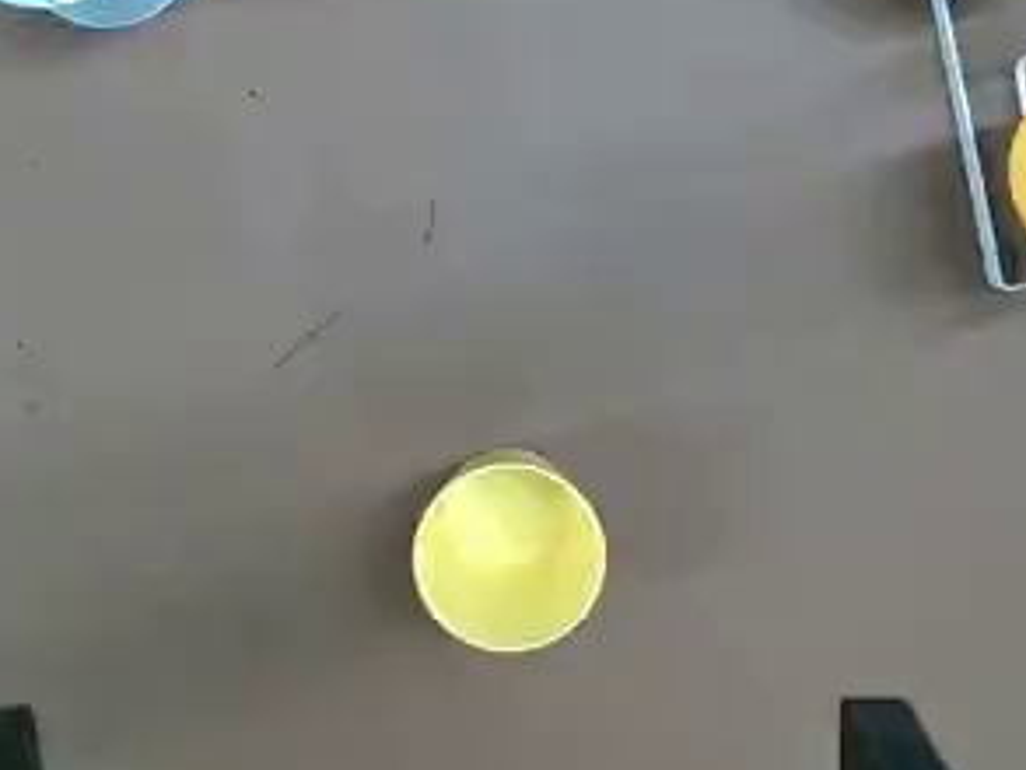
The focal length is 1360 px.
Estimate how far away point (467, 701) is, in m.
0.622
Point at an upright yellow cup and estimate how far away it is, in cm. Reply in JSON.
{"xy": [513, 554], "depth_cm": 60.9}
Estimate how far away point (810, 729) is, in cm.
62.5
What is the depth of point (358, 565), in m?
0.619
